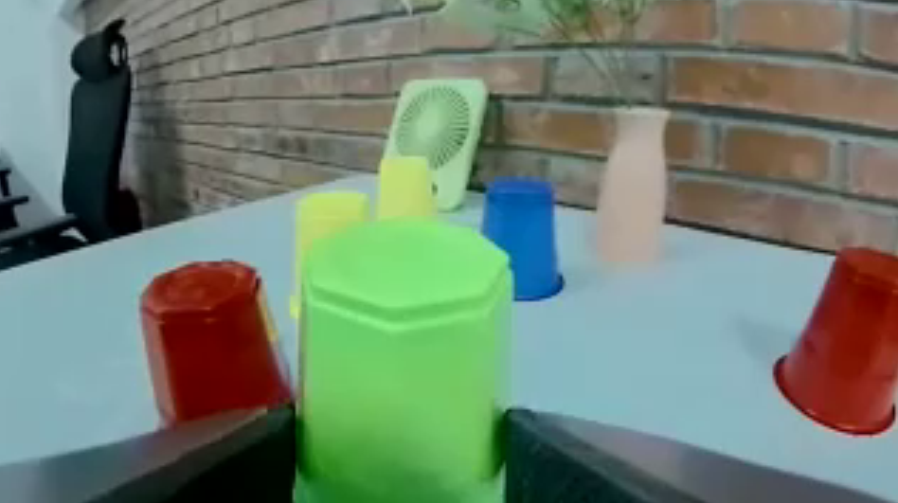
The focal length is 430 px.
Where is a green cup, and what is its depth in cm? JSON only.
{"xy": [399, 393], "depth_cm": 7.8}
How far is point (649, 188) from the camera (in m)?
0.320
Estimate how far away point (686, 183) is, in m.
0.387
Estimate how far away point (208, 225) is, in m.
0.472
